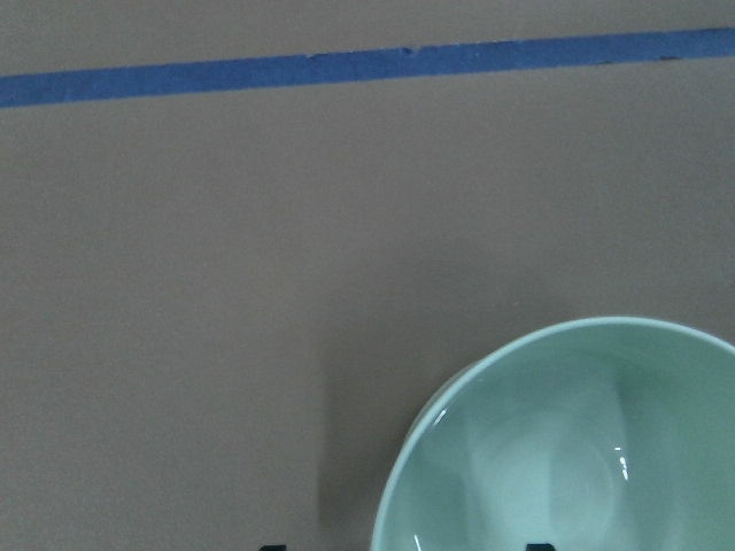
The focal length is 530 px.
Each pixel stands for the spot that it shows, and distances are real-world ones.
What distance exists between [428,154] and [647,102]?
7.5 cm

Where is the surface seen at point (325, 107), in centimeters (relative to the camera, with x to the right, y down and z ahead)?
(-1.3, -5.3, 16.6)

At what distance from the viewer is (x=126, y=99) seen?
0.529 feet

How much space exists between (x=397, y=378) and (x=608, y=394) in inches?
2.61

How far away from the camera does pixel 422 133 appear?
168mm

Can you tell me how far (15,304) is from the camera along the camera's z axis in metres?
0.157

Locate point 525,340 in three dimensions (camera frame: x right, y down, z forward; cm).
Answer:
(4.0, 1.6, 13.6)

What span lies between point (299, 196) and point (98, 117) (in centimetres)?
6.4

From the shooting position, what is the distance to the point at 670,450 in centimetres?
16.6

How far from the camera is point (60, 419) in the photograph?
157 millimetres

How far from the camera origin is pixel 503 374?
0.165 m

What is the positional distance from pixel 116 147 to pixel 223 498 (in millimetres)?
111

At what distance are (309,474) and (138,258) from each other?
0.273 feet

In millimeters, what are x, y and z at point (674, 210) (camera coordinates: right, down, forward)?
(100, -22, 174)

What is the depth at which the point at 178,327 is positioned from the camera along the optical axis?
0.528 ft

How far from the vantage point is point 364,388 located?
0.165m

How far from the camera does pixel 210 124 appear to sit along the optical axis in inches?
6.41

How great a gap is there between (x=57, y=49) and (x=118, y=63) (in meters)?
0.018
